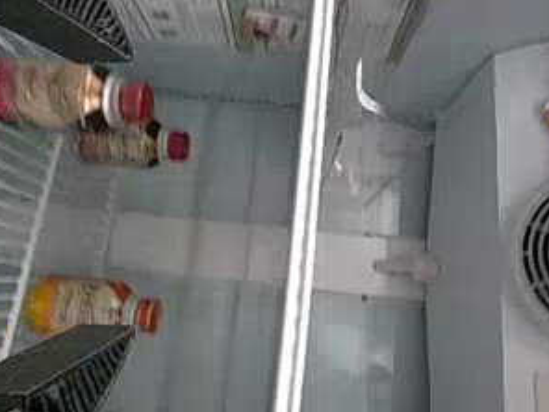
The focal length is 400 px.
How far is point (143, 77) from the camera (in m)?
0.594
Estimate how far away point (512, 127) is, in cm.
41.6
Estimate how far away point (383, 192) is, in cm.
60.5
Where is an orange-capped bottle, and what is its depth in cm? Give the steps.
Position in the image: (71, 299)
Edge pixels: (26, 304), (160, 304)
Span in pixels = 160 - 26 = 134 px
Physical span: about 13.6 cm
Distance = focal length * physical span / span in pixels = 400 * 13.6 / 134 = 40.6 cm
